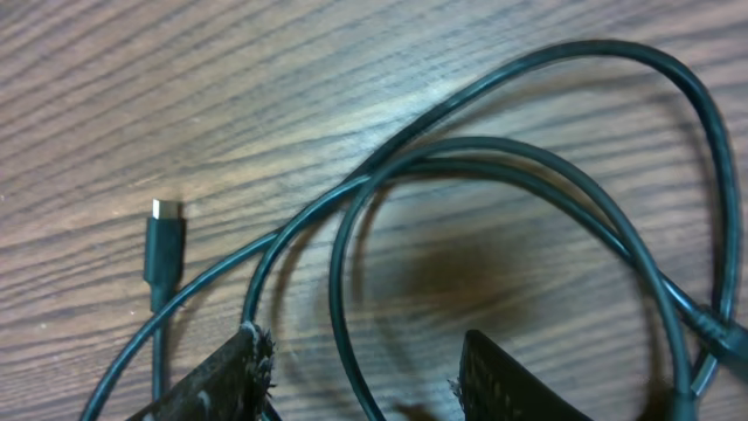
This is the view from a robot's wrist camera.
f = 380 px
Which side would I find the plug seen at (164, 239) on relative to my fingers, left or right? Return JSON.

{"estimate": "left"}

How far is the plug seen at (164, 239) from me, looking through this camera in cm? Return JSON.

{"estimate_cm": 14.0}

